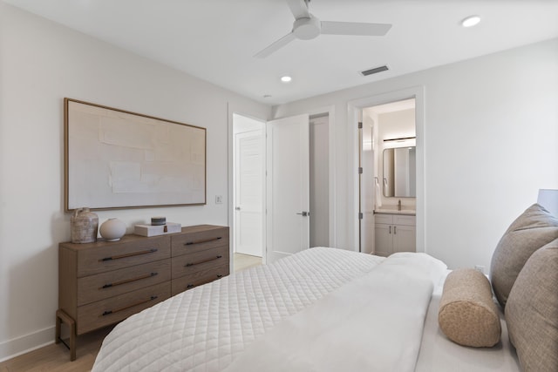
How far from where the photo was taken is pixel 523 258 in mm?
1021

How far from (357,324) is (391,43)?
95.0 inches

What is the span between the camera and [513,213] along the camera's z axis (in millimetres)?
2533

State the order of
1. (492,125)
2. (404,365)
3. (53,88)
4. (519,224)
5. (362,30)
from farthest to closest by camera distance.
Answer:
1. (492,125)
2. (53,88)
3. (362,30)
4. (519,224)
5. (404,365)

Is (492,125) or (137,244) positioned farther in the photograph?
(492,125)

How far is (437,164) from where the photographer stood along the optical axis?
292 cm

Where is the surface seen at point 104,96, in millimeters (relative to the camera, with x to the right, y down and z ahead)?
(-1532, -787, 2406)

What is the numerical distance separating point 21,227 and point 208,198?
1.69 m

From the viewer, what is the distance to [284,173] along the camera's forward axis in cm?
404

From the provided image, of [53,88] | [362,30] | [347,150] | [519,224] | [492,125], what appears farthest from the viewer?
[347,150]

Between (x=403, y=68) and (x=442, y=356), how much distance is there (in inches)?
113

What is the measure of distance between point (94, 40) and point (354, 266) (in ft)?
9.11

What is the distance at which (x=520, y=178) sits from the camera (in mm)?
2506

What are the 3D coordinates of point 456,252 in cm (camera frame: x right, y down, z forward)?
(182, 68, 282)

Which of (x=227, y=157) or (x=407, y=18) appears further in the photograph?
(x=227, y=157)

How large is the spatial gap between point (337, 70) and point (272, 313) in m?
2.68

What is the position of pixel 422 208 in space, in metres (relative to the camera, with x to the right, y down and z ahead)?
(1.56, 0.25, 3.00)

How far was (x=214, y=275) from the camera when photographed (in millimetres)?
2848

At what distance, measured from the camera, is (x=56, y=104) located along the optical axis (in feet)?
7.02

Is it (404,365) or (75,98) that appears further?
(75,98)

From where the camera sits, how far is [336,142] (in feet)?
11.9

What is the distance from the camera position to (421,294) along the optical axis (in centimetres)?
123

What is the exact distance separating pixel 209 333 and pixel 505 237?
4.34ft
